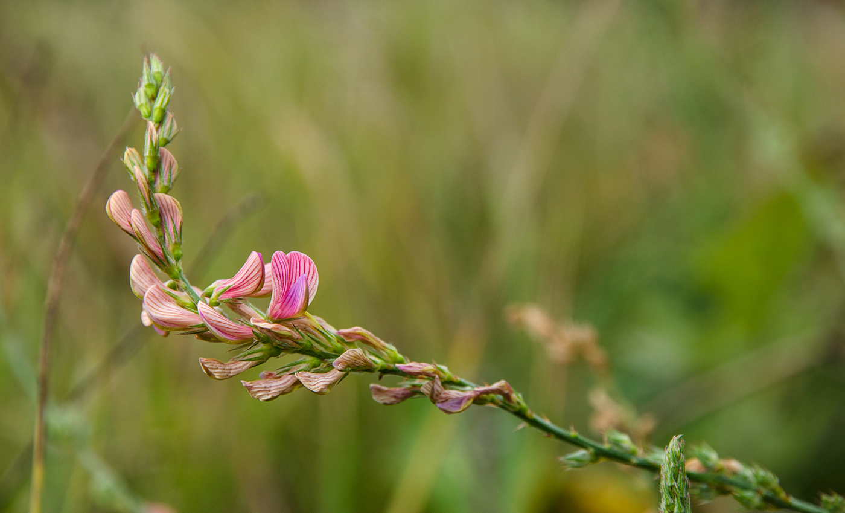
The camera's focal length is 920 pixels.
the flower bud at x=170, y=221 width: 0.3 cm.
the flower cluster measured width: 2.3 cm.
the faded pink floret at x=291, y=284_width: 0.7 cm.
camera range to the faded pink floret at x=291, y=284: 15.2 cm.
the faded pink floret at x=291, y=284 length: 1.1 cm.
